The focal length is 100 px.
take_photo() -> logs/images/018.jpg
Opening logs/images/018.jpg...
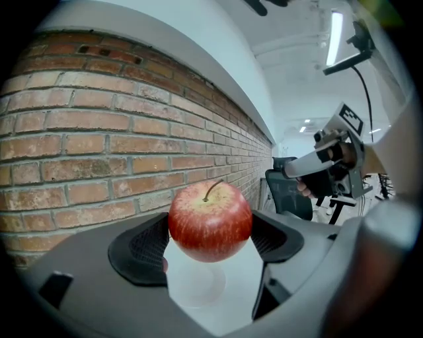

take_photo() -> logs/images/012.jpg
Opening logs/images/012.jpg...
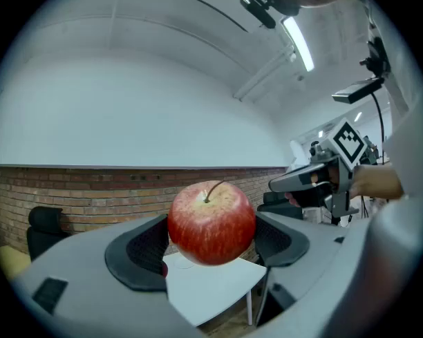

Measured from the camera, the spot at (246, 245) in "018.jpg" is 26.5 cm away.
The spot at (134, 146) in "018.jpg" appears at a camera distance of 22.8 cm.
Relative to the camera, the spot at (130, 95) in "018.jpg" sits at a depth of 19.8 cm.
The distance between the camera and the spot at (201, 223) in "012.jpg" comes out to 6.2 cm.
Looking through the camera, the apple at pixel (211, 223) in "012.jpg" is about 6.1 cm away.
